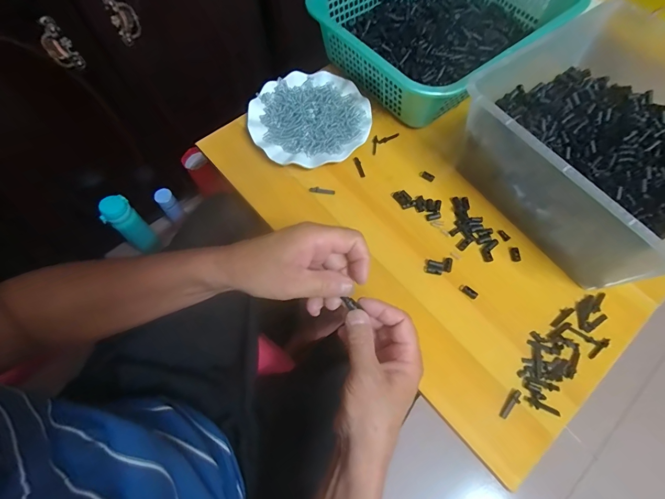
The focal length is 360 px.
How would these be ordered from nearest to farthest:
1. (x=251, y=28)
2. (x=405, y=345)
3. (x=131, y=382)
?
(x=405, y=345) < (x=131, y=382) < (x=251, y=28)

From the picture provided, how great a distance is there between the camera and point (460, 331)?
1.427ft

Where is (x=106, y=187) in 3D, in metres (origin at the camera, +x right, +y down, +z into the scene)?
(-0.573, -0.157, 0.904)

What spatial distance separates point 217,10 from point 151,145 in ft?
1.209

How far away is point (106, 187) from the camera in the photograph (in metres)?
0.906

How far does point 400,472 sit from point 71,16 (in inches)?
74.75

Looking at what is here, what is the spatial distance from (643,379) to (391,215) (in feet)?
2.764

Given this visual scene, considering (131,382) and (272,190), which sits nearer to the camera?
(131,382)

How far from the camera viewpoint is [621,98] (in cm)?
50.0

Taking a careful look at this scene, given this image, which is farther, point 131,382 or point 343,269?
point 131,382

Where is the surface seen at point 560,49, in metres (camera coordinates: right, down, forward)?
(0.310, -0.273, 0.487)

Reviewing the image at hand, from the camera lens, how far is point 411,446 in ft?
5.434

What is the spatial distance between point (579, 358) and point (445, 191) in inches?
10.37

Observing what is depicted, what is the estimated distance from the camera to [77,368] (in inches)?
19.09

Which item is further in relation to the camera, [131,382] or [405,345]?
[131,382]

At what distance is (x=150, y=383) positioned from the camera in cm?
43.4

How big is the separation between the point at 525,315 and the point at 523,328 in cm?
1.7

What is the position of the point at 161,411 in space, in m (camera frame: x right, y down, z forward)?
(-0.183, 0.173, 0.382)

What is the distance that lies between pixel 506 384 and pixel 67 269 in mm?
467

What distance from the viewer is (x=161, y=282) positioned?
0.323m

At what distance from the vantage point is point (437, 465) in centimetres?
160.2

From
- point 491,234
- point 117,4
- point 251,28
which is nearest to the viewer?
point 491,234

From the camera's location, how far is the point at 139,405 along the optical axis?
15.04 inches
